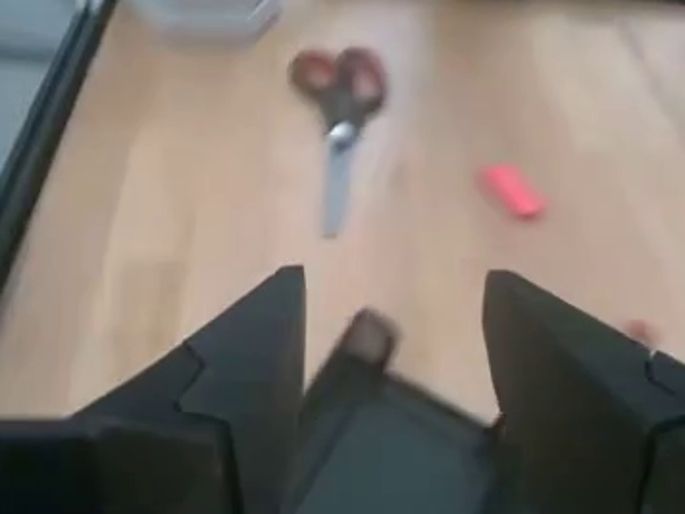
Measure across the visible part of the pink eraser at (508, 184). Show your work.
Physical span ≈ 4.8 cm
Endpoints: (491, 166), (535, 214)
Span in the image = √((535 - 491)² + (214 - 166)²) = 65 px
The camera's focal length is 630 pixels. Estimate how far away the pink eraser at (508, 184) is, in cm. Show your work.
Depth = focal length × physical span / span in the image = 630 × 4.8 / 65 = 46.5 cm
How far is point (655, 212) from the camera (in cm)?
44.6
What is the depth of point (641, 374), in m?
0.067
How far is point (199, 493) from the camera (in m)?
0.052
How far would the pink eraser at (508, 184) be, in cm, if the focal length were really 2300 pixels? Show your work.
Depth = focal length × physical span / span in the image = 2300 × 4.8 / 65 = 169.8 cm
